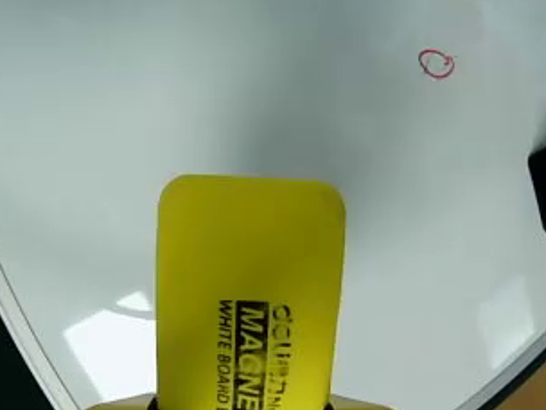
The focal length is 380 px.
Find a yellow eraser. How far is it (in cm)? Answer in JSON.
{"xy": [250, 247], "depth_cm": 9.5}
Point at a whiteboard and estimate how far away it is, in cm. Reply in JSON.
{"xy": [234, 2], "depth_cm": 22.2}
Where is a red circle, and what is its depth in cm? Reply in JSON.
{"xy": [430, 53], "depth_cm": 23.6}
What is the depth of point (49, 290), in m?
0.219
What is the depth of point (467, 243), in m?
0.245
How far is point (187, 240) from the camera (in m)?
0.094
